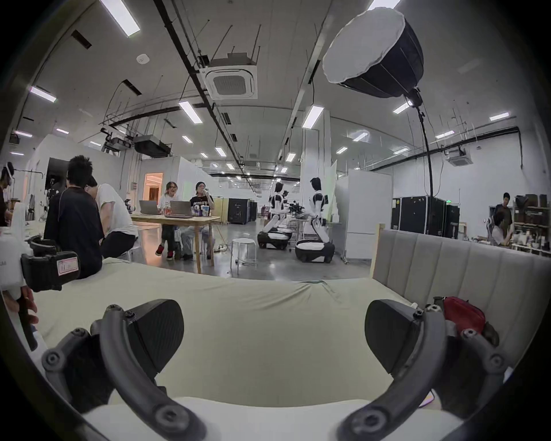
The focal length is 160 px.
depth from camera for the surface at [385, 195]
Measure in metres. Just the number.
2.7
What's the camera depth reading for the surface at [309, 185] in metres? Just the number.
5.7
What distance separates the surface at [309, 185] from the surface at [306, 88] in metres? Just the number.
3.2
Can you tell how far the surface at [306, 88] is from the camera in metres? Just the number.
3.2
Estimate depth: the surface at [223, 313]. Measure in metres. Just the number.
0.5
